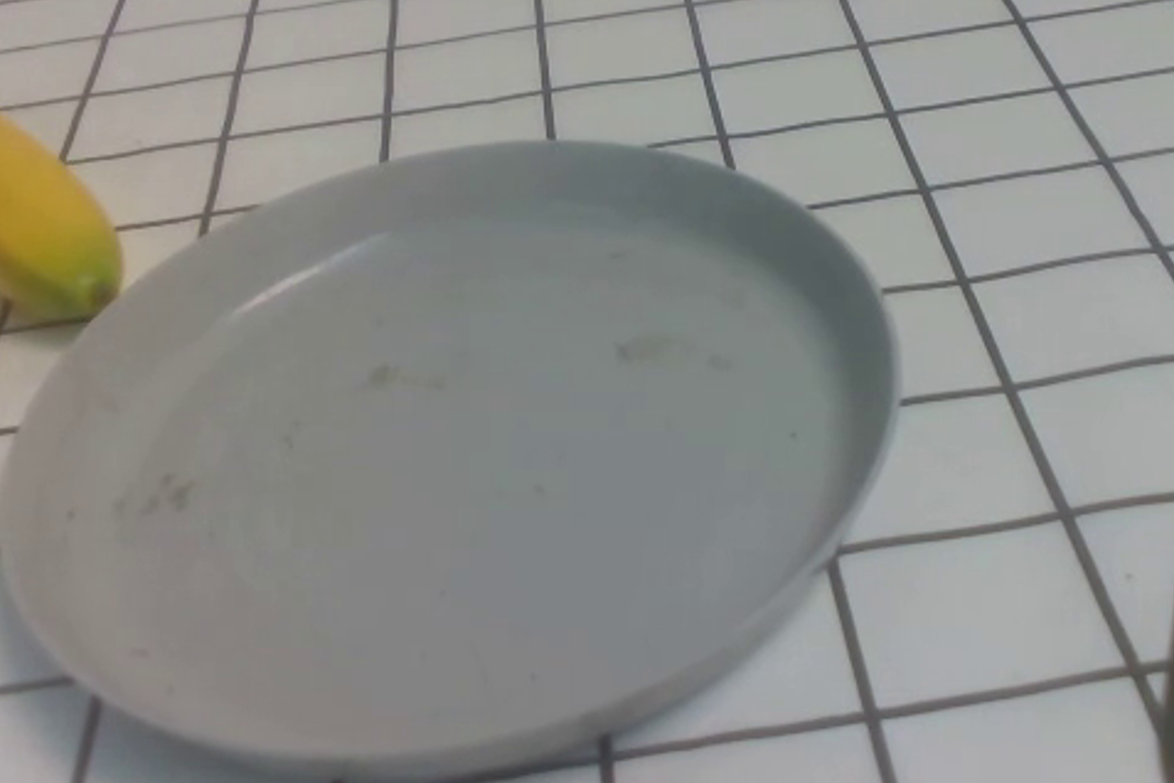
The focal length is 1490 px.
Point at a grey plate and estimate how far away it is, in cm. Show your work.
Location: (429, 451)
Endpoints: (1, 553), (897, 373)
Apparent span = sqrt((897 - 1)**2 + (553 - 373)**2) = 914 px
Actual span ~ 18.9 cm
Distance from the camera = focal length * actual span / apparent span = 1490 * 18.9 / 914 = 30.8 cm
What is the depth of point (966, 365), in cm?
34.9
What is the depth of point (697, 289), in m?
0.37
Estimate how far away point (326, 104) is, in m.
0.47
